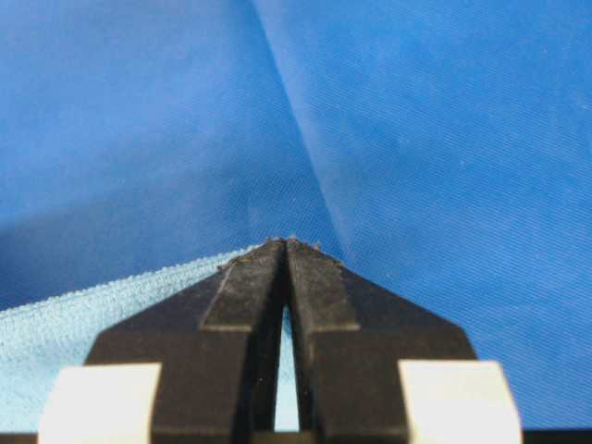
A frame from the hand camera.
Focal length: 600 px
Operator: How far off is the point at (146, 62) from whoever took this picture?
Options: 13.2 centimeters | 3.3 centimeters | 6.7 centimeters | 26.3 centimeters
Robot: 26.3 centimeters
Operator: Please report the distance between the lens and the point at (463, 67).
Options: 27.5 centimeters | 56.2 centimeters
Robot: 27.5 centimeters
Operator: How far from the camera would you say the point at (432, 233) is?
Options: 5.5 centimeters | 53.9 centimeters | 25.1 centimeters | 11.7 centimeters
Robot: 25.1 centimeters
